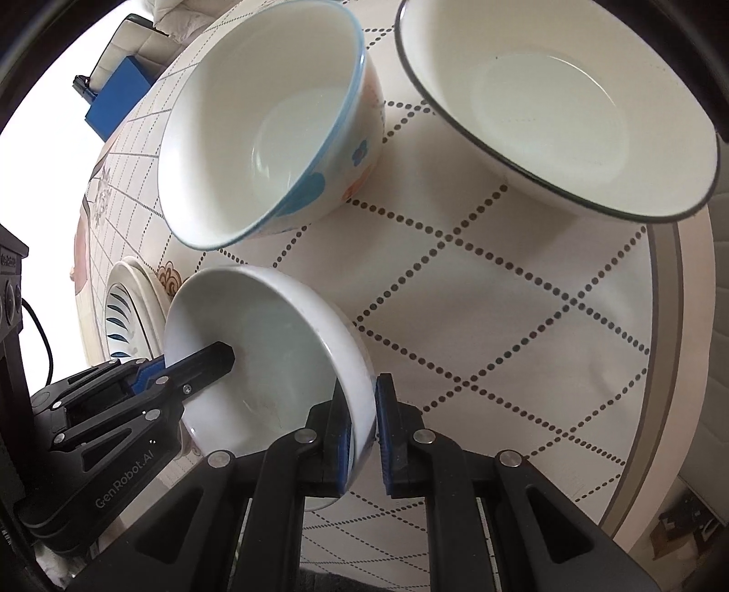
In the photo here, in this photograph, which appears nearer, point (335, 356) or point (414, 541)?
point (335, 356)

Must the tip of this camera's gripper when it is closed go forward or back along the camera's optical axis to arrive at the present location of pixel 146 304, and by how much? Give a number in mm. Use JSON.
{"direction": "forward", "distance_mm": 34}

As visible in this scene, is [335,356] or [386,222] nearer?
[335,356]

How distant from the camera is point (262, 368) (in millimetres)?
143

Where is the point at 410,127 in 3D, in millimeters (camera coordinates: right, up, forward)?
(23, 87, 113)

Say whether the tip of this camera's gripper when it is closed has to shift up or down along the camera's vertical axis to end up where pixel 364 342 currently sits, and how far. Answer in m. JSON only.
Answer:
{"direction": "up", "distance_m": 0.020}

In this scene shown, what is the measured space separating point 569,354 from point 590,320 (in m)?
0.018

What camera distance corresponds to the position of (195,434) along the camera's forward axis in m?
0.129

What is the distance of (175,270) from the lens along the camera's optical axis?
0.209 metres

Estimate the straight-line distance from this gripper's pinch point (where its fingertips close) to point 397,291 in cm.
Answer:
4.7

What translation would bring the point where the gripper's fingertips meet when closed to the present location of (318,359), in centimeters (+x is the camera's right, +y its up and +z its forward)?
(-2.3, 1.1, 0.9)

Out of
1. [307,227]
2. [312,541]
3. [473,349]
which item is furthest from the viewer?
[312,541]

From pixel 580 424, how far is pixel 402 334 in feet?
0.348

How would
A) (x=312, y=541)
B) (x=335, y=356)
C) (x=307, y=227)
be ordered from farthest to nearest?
(x=312, y=541) → (x=307, y=227) → (x=335, y=356)

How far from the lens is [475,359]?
120 mm

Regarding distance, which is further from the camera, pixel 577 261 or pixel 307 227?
pixel 307 227

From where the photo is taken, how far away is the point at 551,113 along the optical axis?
0.083 metres

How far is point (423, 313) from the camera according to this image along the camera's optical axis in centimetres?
12.7

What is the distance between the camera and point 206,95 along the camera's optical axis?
0.327 ft

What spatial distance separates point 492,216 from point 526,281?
0.102ft

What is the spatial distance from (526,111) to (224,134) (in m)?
0.159

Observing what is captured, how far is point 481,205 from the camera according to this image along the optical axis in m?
0.108

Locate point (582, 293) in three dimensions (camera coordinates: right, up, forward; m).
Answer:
(0.095, 0.007, 0.094)

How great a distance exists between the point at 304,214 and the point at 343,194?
22mm

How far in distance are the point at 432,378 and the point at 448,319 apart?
0.098ft

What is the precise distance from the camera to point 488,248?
0.110 meters

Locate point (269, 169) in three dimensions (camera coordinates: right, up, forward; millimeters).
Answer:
(-57, 86, 150)
